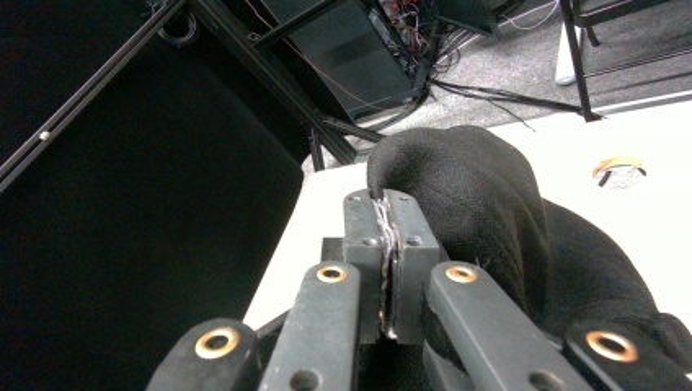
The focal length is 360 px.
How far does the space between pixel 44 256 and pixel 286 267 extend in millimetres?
773

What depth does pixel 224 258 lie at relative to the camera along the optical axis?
54.44 inches

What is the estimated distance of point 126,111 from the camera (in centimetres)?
115.2

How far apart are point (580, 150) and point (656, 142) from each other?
72mm

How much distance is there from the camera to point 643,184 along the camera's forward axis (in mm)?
373

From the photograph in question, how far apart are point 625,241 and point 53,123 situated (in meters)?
1.277

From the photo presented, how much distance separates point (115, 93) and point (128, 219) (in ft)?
1.331

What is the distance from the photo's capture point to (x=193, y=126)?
1.340 meters

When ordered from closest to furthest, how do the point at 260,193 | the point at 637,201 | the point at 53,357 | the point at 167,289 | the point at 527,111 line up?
1. the point at 637,201
2. the point at 53,357
3. the point at 167,289
4. the point at 527,111
5. the point at 260,193

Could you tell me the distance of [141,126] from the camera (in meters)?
1.185

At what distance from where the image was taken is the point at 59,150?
999 millimetres

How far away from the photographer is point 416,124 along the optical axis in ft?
5.798

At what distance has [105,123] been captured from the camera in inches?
43.29

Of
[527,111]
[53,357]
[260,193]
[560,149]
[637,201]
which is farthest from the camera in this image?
[260,193]

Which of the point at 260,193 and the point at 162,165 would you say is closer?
the point at 162,165

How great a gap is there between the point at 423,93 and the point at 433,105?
9.2cm

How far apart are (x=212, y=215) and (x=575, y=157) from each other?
122.9 cm

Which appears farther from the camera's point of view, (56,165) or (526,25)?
(526,25)

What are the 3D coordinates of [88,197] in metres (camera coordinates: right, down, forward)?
(-0.762, 0.008, 1.047)

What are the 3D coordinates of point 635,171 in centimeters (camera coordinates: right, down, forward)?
(31.8, -2.6, 38.5)

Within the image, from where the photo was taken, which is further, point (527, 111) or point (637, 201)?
point (527, 111)

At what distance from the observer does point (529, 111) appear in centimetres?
138.9

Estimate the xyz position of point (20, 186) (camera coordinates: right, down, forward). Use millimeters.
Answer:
(-857, -23, 929)
